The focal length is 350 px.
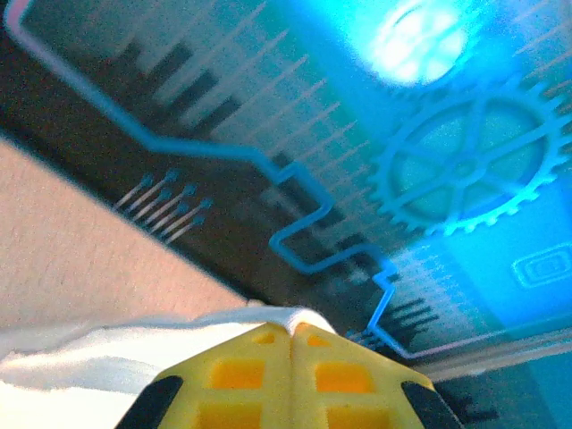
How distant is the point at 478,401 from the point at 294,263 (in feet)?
2.042

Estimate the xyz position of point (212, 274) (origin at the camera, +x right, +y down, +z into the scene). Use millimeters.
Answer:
(-148, 122, 701)

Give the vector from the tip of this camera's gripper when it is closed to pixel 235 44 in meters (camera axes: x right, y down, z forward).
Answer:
(-0.061, -0.236, 0.317)

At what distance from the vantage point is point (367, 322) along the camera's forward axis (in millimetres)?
835

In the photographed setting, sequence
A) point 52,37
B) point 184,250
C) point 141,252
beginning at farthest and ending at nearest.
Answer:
point 184,250
point 141,252
point 52,37

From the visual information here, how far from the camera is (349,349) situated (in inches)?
2.93

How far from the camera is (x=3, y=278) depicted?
0.411 meters

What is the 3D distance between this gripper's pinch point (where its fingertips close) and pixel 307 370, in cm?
2.7

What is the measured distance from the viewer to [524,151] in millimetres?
500

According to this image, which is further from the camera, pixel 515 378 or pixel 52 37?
pixel 515 378

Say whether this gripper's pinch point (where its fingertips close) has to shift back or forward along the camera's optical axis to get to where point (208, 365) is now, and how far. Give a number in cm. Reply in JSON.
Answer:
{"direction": "back", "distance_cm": 2.4}

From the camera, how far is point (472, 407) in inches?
34.01

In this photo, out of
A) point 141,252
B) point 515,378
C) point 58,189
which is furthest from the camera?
point 515,378

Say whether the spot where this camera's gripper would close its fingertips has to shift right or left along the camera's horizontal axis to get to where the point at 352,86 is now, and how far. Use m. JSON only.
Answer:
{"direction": "right", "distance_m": 0.084}

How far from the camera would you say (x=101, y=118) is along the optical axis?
482mm

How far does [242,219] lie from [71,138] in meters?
0.288

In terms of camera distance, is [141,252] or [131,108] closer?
[131,108]

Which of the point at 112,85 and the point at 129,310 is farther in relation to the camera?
the point at 129,310

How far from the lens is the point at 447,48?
40.7cm

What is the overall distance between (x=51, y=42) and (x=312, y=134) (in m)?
0.342

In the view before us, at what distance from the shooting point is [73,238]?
502mm

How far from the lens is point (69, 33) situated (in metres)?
0.407

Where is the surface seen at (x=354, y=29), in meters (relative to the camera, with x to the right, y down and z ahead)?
(0.078, -0.211, 0.396)

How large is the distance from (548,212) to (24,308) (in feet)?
2.567

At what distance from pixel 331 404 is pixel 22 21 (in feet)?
1.732

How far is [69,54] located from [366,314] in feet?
2.416

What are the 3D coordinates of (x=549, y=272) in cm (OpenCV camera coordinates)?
(52.3, 11.5, 68.3)
